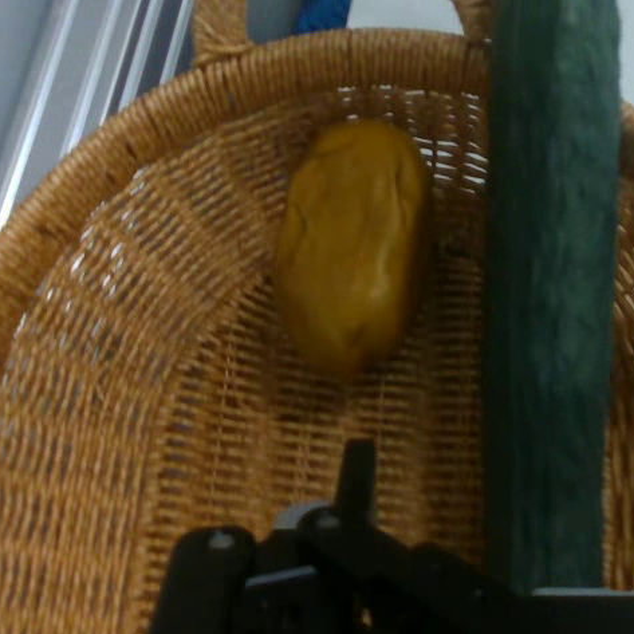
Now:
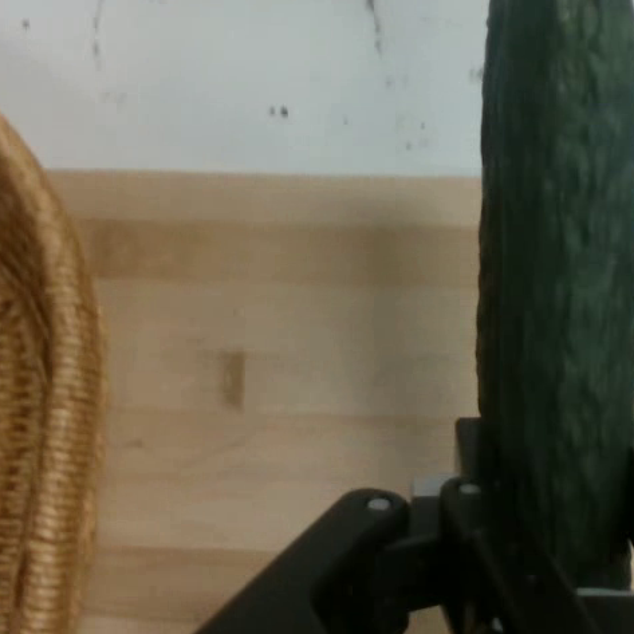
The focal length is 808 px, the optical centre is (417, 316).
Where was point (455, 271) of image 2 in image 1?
out of view
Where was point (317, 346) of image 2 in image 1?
out of view
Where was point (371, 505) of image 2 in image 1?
on the gripper
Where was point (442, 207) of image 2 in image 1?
out of view
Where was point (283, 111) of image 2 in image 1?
out of view
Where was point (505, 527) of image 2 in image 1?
on the gripper
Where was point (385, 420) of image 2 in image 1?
out of view
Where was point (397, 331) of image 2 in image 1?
out of view
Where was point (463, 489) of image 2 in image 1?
on the gripper
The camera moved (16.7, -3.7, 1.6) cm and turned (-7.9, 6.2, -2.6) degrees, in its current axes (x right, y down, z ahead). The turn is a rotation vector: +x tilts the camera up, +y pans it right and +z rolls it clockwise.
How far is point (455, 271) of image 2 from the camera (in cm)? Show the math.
In image 1: out of view, so can't triangulate
Depth by eye ~ 30.1 cm
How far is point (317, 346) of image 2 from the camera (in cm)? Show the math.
In image 1: out of view, so can't triangulate
Depth by eye ~ 29.7 cm
